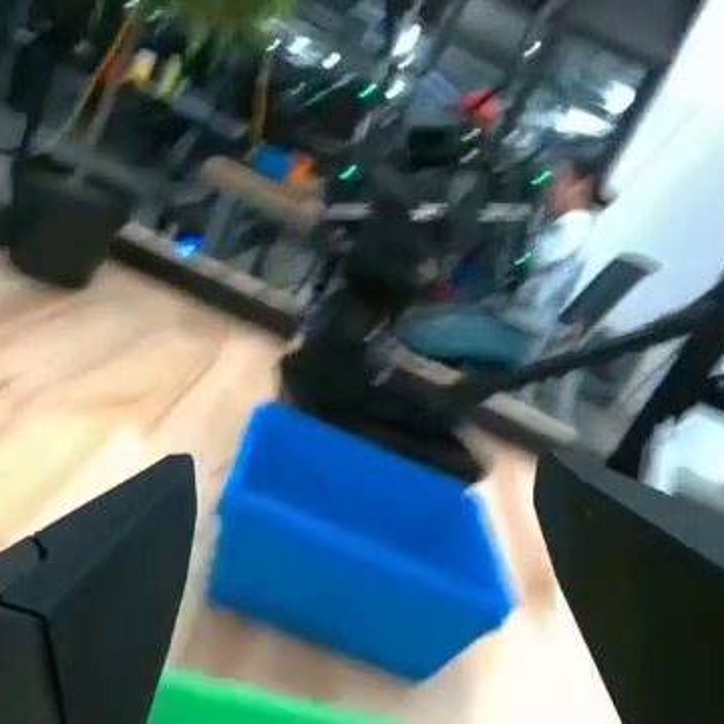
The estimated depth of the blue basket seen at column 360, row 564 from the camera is 0.299 metres.
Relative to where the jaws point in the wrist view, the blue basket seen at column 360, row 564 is 0.131 metres down.
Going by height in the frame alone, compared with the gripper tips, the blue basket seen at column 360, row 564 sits lower.
